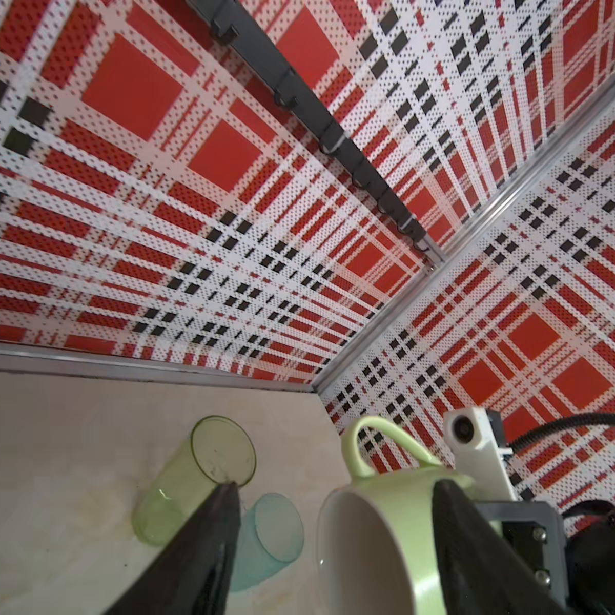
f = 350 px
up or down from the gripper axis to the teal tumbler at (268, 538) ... Down.
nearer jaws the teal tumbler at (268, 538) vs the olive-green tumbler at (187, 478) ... The olive-green tumbler.
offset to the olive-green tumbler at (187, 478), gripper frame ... Left 5.9 inches, down 8.7 inches, forward 7.0 inches.
